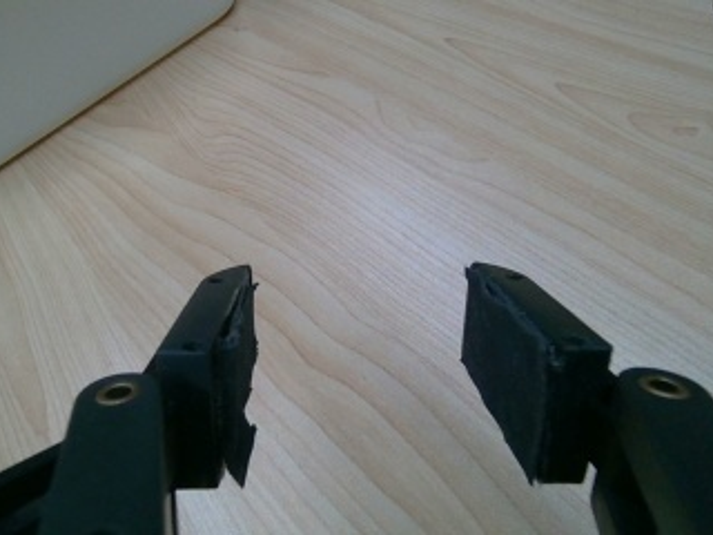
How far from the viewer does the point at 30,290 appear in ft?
0.817

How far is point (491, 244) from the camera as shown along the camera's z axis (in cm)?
21.2

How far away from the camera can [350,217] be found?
0.235 meters

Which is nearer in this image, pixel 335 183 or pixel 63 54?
pixel 335 183

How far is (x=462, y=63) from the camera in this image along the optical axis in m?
0.279

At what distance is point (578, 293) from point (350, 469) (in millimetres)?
109

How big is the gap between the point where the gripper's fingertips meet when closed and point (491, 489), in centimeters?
9.4

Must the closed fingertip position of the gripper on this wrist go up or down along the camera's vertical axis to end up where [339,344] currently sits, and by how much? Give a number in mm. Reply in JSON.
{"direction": "down", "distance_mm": 25}

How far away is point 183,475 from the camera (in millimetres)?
72

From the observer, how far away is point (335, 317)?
20.7 cm

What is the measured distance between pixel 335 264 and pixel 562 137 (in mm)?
124

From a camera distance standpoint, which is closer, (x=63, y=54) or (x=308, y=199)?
(x=308, y=199)

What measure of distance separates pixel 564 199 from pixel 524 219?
20 mm

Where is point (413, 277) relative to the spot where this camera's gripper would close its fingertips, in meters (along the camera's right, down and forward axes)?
(0.024, -0.002, 0.098)

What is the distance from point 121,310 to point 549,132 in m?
0.226

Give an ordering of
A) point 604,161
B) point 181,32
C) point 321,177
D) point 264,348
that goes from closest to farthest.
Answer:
point 264,348
point 604,161
point 321,177
point 181,32

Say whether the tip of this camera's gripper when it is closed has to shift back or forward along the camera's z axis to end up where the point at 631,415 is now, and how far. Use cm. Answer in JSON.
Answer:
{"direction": "back", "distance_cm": 4.7}

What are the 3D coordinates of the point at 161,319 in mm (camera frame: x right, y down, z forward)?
(-92, 25, 222)

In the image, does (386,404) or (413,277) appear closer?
(386,404)

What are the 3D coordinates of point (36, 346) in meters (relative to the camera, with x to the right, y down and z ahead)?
(-0.159, 0.039, 0.228)

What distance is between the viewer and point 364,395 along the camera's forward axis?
186 millimetres

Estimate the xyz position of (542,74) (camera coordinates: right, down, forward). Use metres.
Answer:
(0.098, -0.102, 0.263)

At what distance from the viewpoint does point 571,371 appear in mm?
72

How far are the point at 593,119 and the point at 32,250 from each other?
0.308m

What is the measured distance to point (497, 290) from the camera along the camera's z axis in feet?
0.299

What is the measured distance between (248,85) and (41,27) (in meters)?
0.130

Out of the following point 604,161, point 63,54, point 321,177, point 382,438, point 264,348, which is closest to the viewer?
point 382,438
